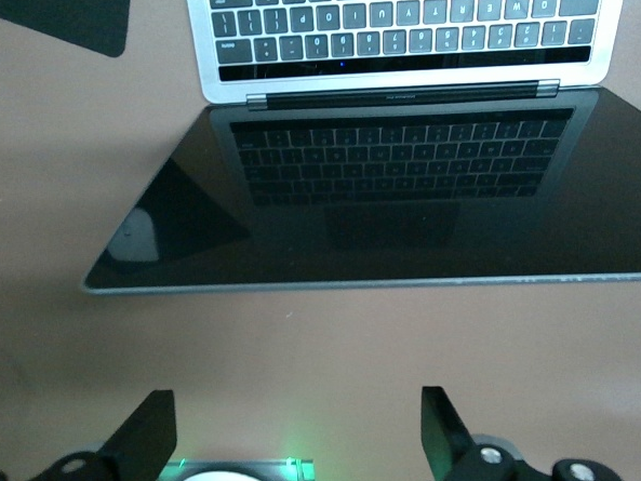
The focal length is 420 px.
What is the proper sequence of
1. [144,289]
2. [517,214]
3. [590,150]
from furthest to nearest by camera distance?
[590,150]
[517,214]
[144,289]

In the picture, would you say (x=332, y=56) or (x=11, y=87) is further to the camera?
(x=11, y=87)

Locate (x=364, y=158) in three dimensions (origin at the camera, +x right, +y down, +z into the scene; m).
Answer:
(0.026, -0.048, 0.246)

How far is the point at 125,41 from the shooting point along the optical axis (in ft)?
1.035

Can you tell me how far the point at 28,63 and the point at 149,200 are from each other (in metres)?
0.206

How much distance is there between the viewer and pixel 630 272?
150 mm

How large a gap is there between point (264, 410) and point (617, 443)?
0.397 meters

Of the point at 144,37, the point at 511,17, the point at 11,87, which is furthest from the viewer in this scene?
the point at 11,87

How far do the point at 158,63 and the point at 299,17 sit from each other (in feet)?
0.375

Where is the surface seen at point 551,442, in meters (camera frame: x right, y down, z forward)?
(0.261, 0.228, 0.465)

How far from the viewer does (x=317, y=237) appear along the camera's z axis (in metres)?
0.187

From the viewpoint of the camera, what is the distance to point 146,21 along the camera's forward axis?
30.8cm

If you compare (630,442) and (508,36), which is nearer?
(508,36)

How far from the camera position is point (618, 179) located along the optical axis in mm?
203

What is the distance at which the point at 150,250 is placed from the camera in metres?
0.187

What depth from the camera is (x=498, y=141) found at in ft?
0.819

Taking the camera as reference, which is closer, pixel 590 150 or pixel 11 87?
pixel 590 150

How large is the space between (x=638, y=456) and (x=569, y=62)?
0.449m

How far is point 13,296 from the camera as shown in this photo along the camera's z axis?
41.9cm

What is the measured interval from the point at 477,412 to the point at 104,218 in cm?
42.6

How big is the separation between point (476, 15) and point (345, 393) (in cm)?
37.0

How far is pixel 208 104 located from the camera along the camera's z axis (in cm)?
33.3

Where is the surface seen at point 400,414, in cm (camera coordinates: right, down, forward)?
(8.8, 19.2, 45.9)
